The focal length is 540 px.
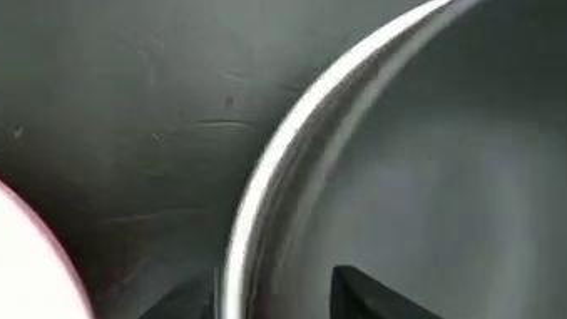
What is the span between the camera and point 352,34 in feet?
0.638

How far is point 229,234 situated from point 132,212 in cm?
3.5

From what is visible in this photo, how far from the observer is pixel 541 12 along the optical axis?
13.8 cm

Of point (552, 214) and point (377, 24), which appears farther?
point (377, 24)

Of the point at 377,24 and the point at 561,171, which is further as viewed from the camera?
the point at 377,24

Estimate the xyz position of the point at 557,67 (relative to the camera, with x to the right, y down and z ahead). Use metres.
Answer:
(0.071, -0.024, 0.153)

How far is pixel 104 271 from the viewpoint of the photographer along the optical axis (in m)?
0.181

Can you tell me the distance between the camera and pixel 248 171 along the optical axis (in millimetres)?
189

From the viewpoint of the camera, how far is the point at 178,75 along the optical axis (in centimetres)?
18.3

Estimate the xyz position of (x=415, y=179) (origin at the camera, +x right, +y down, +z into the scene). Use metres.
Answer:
(0.039, 0.006, 0.169)

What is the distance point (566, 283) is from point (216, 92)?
0.412 ft

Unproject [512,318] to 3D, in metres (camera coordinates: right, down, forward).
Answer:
(0.071, 0.050, 0.175)

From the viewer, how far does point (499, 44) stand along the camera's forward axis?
0.148 m

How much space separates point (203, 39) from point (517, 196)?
11.2 centimetres

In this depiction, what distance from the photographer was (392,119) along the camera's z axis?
6.31 inches

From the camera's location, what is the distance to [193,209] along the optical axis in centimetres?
18.6

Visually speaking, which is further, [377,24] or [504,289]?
[377,24]

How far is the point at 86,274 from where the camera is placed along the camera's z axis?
0.179 metres

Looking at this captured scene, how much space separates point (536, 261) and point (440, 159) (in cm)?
4.5

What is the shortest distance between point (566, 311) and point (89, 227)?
15.5 cm

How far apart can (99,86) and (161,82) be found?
0.068 ft
